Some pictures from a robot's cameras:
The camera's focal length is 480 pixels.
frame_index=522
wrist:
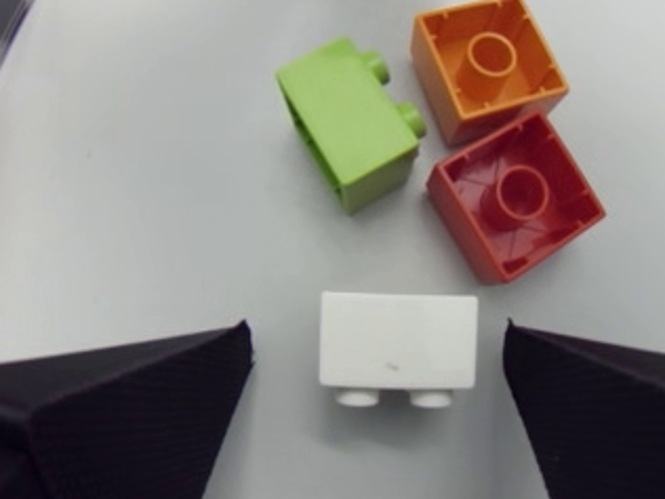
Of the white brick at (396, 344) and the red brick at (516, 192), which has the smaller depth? The white brick.
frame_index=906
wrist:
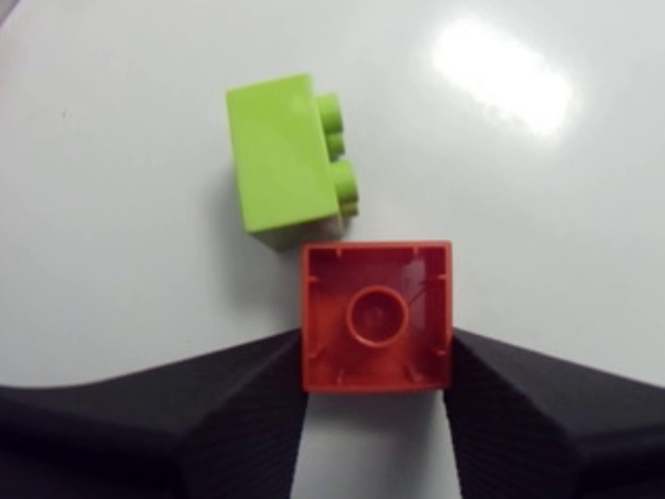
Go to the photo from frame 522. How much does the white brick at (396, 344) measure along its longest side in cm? Approximately 3.1 cm.
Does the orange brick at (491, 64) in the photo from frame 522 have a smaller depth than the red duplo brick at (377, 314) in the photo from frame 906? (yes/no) No.
